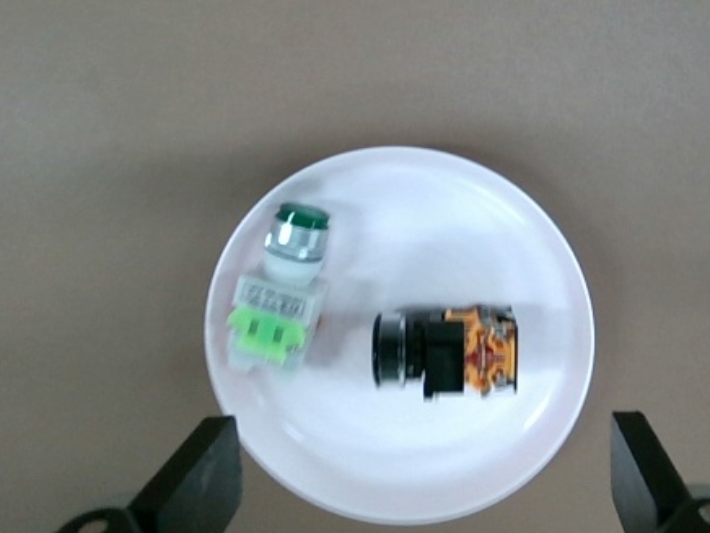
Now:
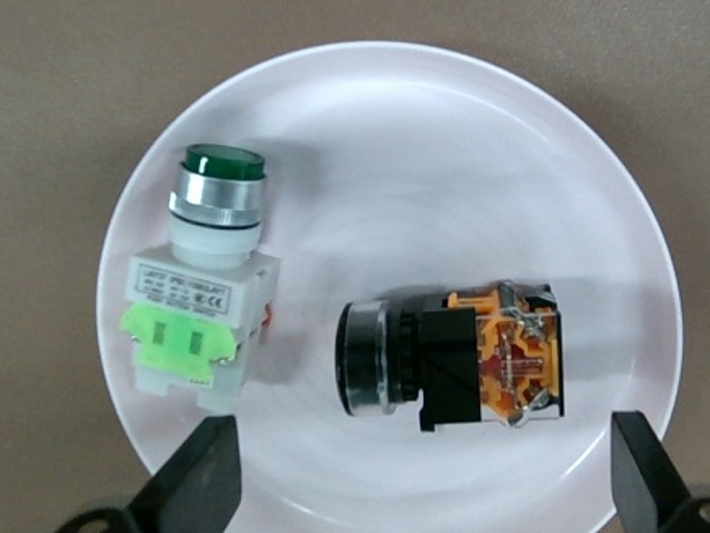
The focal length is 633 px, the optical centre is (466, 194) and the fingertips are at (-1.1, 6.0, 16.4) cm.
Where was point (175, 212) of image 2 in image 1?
[269, 248]
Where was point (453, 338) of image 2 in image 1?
[449, 340]
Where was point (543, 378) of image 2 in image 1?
[504, 367]
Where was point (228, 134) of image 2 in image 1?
[304, 195]
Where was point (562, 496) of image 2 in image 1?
[515, 450]
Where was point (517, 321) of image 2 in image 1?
[489, 329]
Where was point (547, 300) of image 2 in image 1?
[510, 318]
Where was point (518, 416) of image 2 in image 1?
[487, 391]
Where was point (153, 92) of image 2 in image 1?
[251, 163]
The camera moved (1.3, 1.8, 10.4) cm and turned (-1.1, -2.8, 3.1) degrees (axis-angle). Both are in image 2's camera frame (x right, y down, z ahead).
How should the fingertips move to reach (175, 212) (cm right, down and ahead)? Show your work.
Same point in image 1: (269, 248)
Lens distortion: small
Without the rotation = (269, 248) rotated by (1.1, 2.8, -3.1) degrees = (306, 245)
Parallax in x = 306 - 175 = 131 px
Pixels from centre = 306 - 466 = -160 px
Depth = (focal length * move right - pixels from centre * move ahead) / parallax = (633 * 1.3 - (-160) * 10.4) / 131 = (822.9 - (-1664)) / 131 = 2486.9 / 131 = 19.0 cm
Right of the camera = (x - centre x) * depth / focal length = (175 - 466) * 19.0 / 633 = -8.7 cm
Down from the camera = (y - centre y) * depth / focal length = (212 - 194) * 19.0 / 633 = 0.5 cm
From the fingertips = (right, down, depth) - fingertips = (-8.7, 0.5, 19.0) - (-1.1, 6.0, 16.4) = (-7.6, -5.5, 2.6) cm
Would the fingertips close on that exact spot? no
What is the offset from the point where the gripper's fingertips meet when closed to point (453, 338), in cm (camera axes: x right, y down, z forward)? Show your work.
Same point in image 1: (449, 340)
Lens distortion: small
Without the rotation = (449, 340) rotated by (1.1, 2.8, -3.1) degrees = (487, 327)
Parallax in x = 487 - 453 = 34 px
Pixels from centre = 487 - 466 = 21 px
Depth = (focal length * move right - pixels from centre * move ahead) / parallax = (633 * 1.3 - 21 * 10.4) / 34 = (822.9 - 218.4) / 34 = 604.5 / 34 = 17.8 cm
Right of the camera = (x - centre x) * depth / focal length = (453 - 466) * 17.8 / 633 = -0.4 cm
Down from the camera = (y - centre y) * depth / focal length = (338 - 194) * 17.8 / 633 = 4.0 cm
From the fingertips = (right, down, depth) - fingertips = (-0.4, 4.0, 17.8) - (-1.1, 6.0, 16.4) = (0.7, -2.0, 1.4) cm
Would the fingertips close on that exact spot? no
